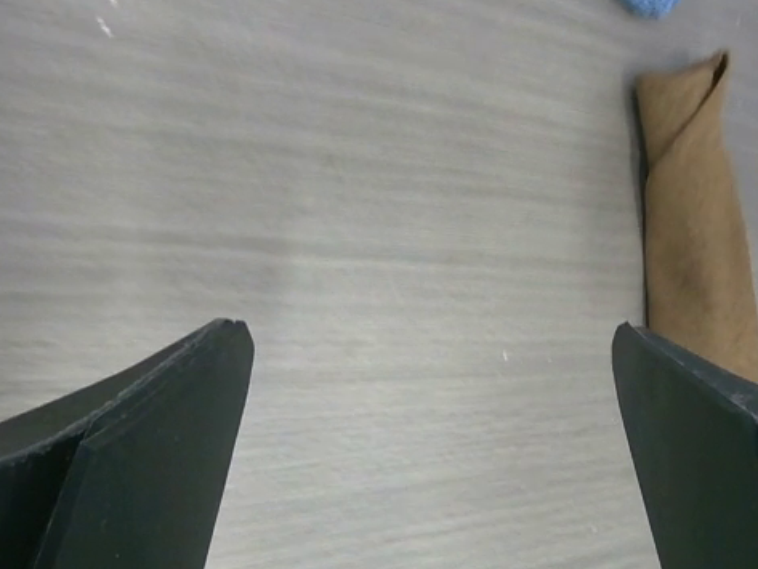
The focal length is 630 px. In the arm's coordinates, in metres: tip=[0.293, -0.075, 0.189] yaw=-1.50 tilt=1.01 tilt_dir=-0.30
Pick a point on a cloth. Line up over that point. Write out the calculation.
Cloth: at (702, 302)
Spot straight below the gripper: (247, 304)
Gap right in the picture ~ 0.282 m
Gap up in the picture ~ -0.003 m
Picture right, in the arm's axes = (cos(yaw), sin(yaw)) = (cos(-1.50), sin(-1.50)) = (0.071, -0.997)
Picture up, in the arm's axes = (-sin(yaw), cos(yaw)) = (0.997, 0.071)
Move = gap right * picture right + gap up * picture up = 0.282 * (0.071, -0.997) + (-0.003) * (0.997, 0.071) = (0.017, -0.281) m
Goal = tip + move = (0.293, -0.075) + (0.017, -0.281) = (0.310, -0.356) m
Distance to move = sqrt(0.017**2 + (-0.281)**2) = 0.282 m
Lined up before moving (within 0.02 m)? 0.282 >= 0.02, so no
